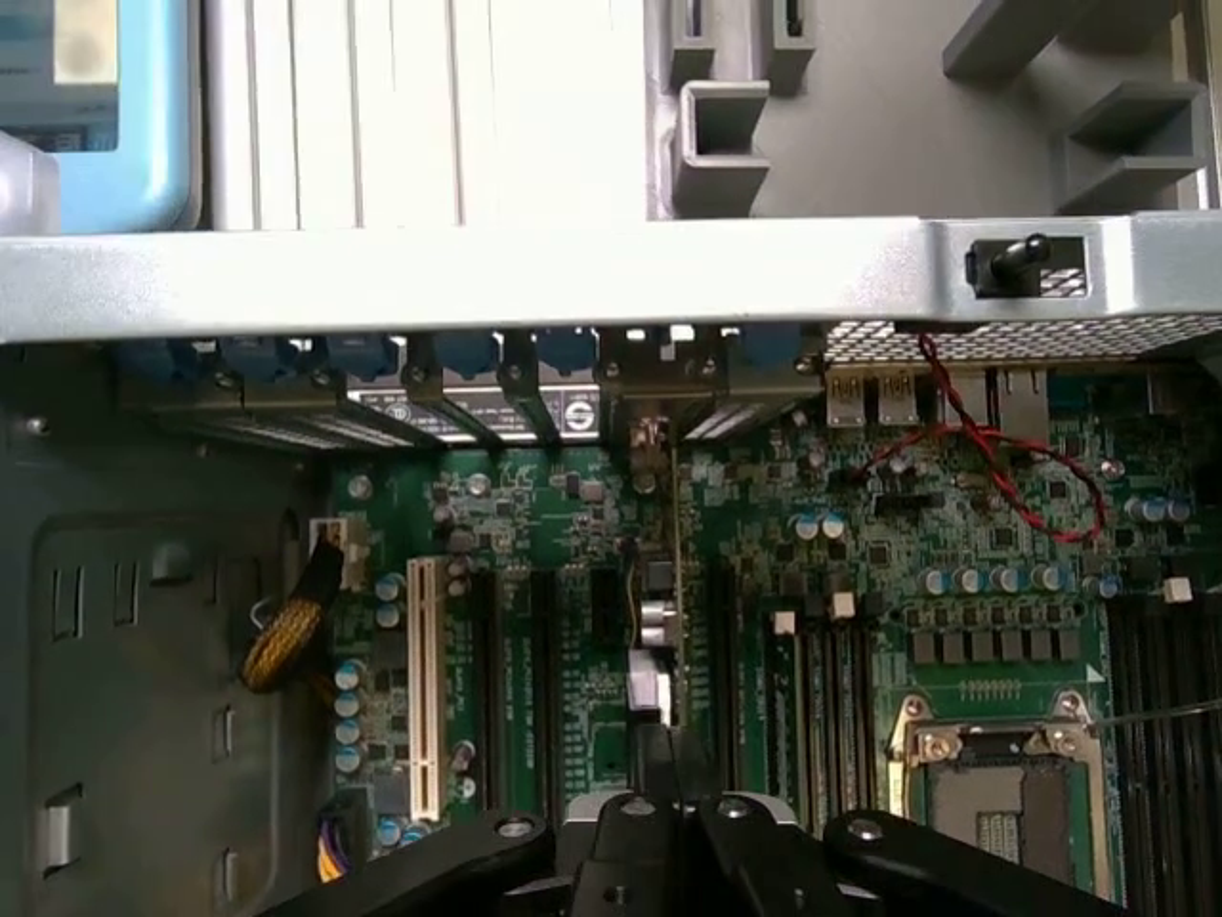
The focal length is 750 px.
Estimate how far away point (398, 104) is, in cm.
29.6
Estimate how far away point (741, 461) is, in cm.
26.9
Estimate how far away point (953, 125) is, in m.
0.291
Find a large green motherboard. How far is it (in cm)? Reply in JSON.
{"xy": [888, 648], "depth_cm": 26.5}
